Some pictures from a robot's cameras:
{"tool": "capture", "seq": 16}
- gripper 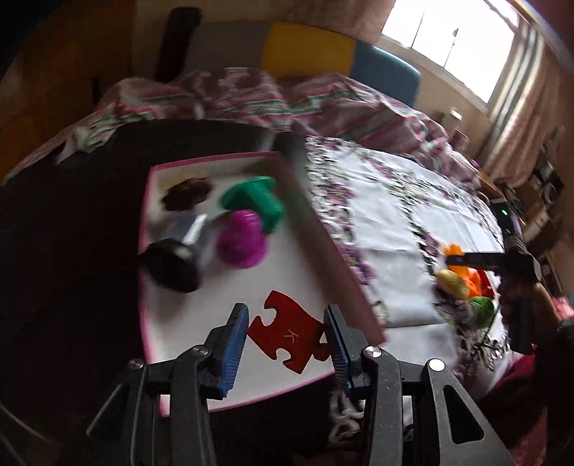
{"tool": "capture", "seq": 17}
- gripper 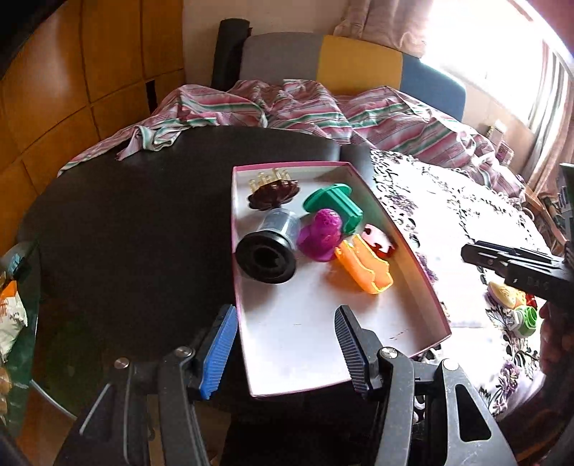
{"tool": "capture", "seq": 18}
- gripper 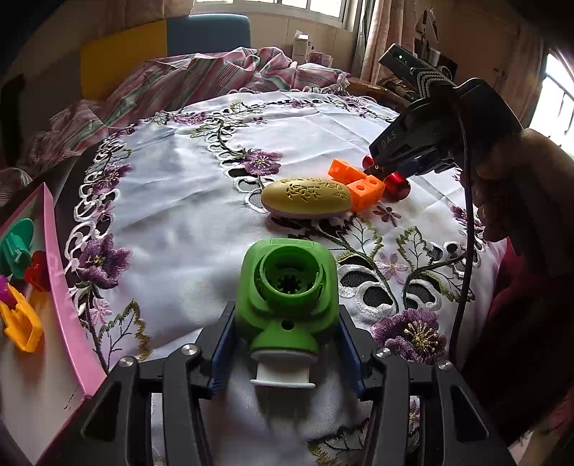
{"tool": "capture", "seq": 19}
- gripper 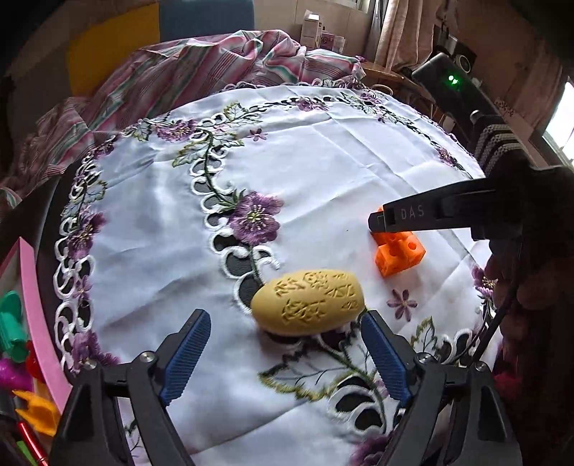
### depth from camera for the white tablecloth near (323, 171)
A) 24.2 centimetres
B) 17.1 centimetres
A)

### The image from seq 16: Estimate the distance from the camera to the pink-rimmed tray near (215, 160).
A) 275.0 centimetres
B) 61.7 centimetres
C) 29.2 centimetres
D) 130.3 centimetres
C)

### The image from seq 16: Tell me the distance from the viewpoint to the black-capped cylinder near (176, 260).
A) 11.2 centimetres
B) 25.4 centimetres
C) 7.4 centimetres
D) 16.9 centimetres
D)

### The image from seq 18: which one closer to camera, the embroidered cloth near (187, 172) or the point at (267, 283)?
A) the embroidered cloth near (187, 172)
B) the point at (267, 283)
B)

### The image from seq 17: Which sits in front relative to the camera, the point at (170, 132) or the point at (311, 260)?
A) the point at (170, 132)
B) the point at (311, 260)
B)

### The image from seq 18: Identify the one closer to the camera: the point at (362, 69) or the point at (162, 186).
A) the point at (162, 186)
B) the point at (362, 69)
A)

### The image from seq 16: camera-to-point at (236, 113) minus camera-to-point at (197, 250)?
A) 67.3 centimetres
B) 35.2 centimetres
B)

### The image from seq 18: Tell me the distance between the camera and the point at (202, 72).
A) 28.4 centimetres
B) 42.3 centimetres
B)

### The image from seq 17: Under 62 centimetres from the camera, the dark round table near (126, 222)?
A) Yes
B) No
A)

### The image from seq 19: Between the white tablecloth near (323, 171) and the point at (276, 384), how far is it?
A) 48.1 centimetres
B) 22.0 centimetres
B)

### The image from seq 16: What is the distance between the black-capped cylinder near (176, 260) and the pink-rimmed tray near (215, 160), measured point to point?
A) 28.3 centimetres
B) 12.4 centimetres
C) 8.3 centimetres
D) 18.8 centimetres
D)

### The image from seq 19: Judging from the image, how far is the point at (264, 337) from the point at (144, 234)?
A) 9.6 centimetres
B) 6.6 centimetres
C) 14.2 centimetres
C)

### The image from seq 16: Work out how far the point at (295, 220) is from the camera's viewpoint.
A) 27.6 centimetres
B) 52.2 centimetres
A)

